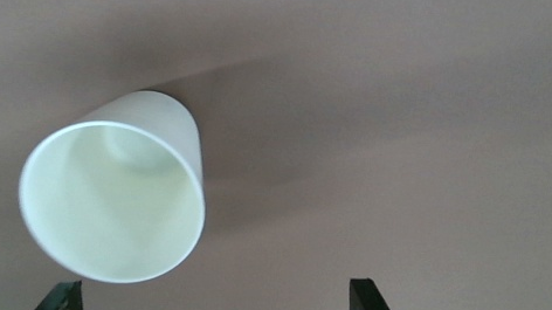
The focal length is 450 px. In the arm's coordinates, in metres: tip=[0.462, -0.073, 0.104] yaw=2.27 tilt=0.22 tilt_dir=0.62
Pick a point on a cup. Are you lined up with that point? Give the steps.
Cup: at (111, 202)
Spot straight below the gripper: (228, 162)
Gap right in the image ≈ -0.062 m
Gap up in the image ≈ -0.010 m
Image right, in the arm's axes = (cos(yaw), sin(yaw)) = (cos(2.27), sin(2.27)) = (-0.644, 0.765)
Image up, in the arm's axes = (-sin(yaw), cos(yaw)) = (-0.765, -0.644)
Move = gap right × image right + gap up × image up = -0.062 × (-0.644, 0.765) + (-0.010) × (-0.765, -0.644) = (0.048, -0.041) m
Target = tip + move = (0.462, -0.073) + (0.048, -0.041) = (0.510, -0.114) m
Distance to move = √(0.048² + (-0.041)²) = 0.063 m
Lined up (within 0.02 m)? 0.063 ≥ 0.02, so no
